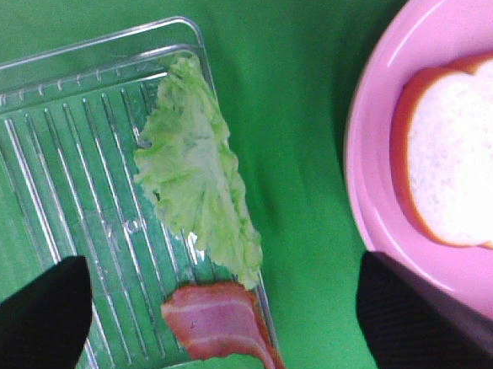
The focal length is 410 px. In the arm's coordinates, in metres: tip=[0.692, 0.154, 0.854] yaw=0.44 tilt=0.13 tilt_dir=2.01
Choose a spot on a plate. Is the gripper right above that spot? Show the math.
Plate: pixel (442, 25)
Where the gripper would land: (220, 191)
Offset right in the picture: about 0.113 m
Offset up in the picture: about 0.084 m
Picture right, in the arm's axes = (cos(yaw), sin(yaw)) = (cos(0.44), sin(0.44)) = (0.905, 0.426)
Picture up, in the arm's axes = (-sin(yaw), cos(yaw)) = (-0.426, 0.905)
Move = offset right * picture right + offset up * picture up = 0.113 * (0.905, 0.426) + 0.084 * (-0.426, 0.905) = (0.066, 0.124) m
Target = tip + move = (0.692, 0.154) + (0.066, 0.124) = (0.758, 0.278) m
Distance to move = sqrt(0.066^2 + 0.124^2) = 0.140 m
Lined up (within 0.02 m)? 0.140 >= 0.02, so no
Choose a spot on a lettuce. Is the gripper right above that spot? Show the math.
Lettuce: pixel (188, 175)
Where the gripper would land: (220, 191)
Offset right in the picture: about -0.017 m
Offset up in the picture: about 0.004 m
Picture right, in the arm's axes = (cos(yaw), sin(yaw)) = (cos(0.44), sin(0.44)) = (0.905, 0.426)
Picture up, in the arm's axes = (-sin(yaw), cos(yaw)) = (-0.426, 0.905)
Move = offset right * picture right + offset up * picture up = -0.017 * (0.905, 0.426) + 0.004 * (-0.426, 0.905) = (-0.017, -0.004) m
Target = tip + move = (0.692, 0.154) + (-0.017, -0.004) = (0.675, 0.150) m
Distance to move = sqrt((-0.017)^2 + (-0.004)^2) = 0.017 m
Lined up (within 0.02 m)? 0.017 < 0.02, so yes
